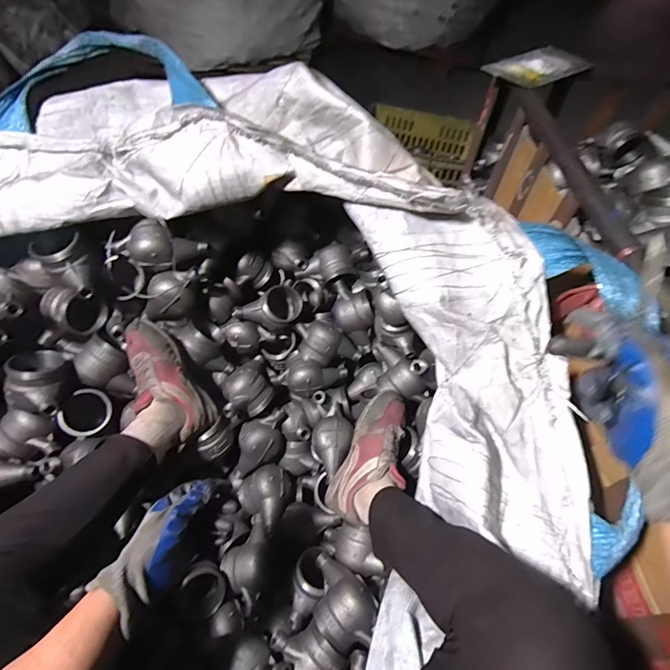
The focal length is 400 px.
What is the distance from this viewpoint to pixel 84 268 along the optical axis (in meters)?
0.655

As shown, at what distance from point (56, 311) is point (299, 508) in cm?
54.8

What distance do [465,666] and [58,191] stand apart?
0.807m

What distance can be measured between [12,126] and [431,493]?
873 mm

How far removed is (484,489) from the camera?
0.524 meters

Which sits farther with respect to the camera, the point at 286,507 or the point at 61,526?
the point at 286,507

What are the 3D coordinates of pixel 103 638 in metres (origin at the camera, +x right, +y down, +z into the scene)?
(-0.216, 0.284, 0.371)

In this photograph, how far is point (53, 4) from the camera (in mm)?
1669

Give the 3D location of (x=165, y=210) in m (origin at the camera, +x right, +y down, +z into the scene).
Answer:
(-0.270, -0.198, 0.633)

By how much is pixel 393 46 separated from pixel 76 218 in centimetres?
223.7

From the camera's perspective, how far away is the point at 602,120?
0.933 m

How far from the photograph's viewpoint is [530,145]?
73.7cm

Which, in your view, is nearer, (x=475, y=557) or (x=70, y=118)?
(x=475, y=557)

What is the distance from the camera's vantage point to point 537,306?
0.544 m

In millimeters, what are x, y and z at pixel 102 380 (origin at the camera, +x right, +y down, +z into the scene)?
(-413, 80, 706)

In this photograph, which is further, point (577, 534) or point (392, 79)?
point (392, 79)

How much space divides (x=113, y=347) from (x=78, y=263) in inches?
6.04

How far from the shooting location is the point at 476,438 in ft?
1.855

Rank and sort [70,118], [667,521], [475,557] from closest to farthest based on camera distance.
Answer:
[667,521]
[475,557]
[70,118]

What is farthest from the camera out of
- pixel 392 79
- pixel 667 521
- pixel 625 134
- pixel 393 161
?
pixel 392 79

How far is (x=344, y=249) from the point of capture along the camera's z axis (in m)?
0.868

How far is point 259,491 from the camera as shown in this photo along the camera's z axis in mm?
747

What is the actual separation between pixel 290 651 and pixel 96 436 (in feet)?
1.516
